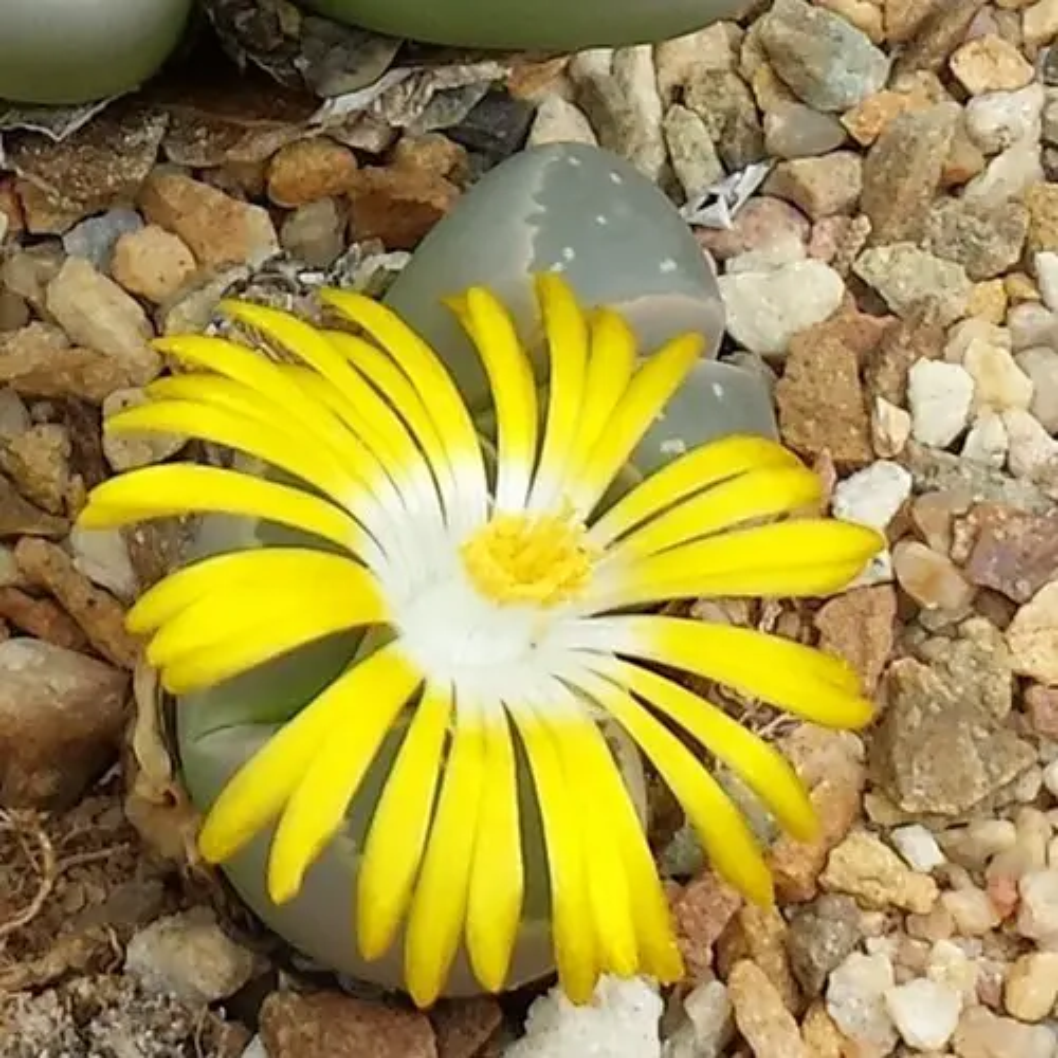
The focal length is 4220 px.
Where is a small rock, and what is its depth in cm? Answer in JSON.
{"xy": [824, 390], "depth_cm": 23.9}
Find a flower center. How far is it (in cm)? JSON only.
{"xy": [530, 559], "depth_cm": 20.1}
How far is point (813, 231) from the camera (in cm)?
24.8
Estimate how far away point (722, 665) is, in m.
0.203
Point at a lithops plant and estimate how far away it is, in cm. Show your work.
Pixel: (481, 593)
Edge pixels: (424, 999), (551, 149)
Size in the image = √((551 - 424)² + (999 - 149)²) = 859 px
Real size ≈ 4.1 cm
Depth = focal length × real size / size in the image = 4220 × 4.1 / 859 = 20.1 cm
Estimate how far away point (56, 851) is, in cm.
21.9
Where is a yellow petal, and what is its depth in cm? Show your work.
Pixel: (445, 866)
Edge pixels: (420, 1006), (472, 718)
Size in the image = √((472 - 420)² + (1006 - 718)²) = 293 px
Real size ≈ 1.3 cm
Depth = focal length × real size / size in the image = 4220 × 1.3 / 293 = 18.7 cm
